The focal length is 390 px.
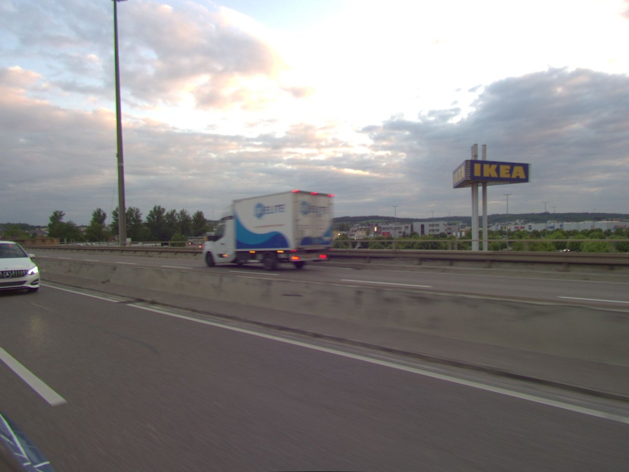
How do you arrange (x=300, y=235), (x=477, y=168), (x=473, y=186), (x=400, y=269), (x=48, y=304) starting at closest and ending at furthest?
(x=48, y=304) < (x=300, y=235) < (x=400, y=269) < (x=477, y=168) < (x=473, y=186)

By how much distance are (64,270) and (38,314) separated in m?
9.51

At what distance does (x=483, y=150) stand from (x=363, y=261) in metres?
55.6

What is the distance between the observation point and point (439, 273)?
14066 millimetres

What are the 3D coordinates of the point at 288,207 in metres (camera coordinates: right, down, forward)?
(-1.01, -1.05, 15.14)

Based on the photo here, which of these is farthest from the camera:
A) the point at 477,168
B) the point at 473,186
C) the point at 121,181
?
the point at 473,186

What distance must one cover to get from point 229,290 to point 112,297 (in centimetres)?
415

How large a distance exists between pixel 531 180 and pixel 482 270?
200 feet

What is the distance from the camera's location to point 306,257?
15246mm

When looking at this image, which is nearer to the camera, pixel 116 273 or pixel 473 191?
pixel 116 273

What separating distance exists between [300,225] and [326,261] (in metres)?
1.63

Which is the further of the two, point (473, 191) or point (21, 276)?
point (473, 191)

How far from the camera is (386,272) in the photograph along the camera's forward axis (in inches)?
597

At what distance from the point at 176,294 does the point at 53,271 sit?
10.9 metres

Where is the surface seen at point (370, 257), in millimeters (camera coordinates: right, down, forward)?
(2498, 934, 17358)

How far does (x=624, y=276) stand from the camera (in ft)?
35.7

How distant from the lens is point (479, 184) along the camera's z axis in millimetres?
70682

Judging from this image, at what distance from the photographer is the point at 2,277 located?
40.0 ft

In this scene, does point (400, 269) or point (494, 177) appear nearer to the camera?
point (400, 269)

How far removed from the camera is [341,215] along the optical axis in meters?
14.6

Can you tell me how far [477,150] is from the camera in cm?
6404

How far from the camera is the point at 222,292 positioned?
345 inches

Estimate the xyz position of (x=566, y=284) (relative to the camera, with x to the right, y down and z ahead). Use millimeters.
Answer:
(6701, 1241, 10313)
